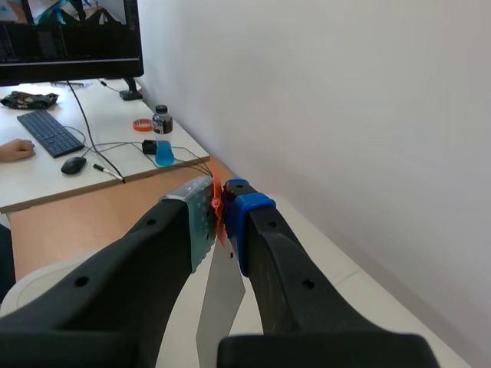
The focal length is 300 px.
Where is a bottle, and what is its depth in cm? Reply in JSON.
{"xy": [163, 123], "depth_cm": 101.3}
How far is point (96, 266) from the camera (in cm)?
6.8
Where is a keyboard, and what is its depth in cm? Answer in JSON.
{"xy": [48, 132], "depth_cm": 118.6}
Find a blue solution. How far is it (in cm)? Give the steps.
Pixel: (164, 157)
Opposite edges: (164, 141), (164, 165)
Apparent size = 165 - 141 = 24 px
Actual size ≈ 9.1 cm
Distance from the camera = focal length · actual size / apparent size = 300 · 9.1 / 24 = 113.8 cm
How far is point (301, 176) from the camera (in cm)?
83.7
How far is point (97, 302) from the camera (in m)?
0.06
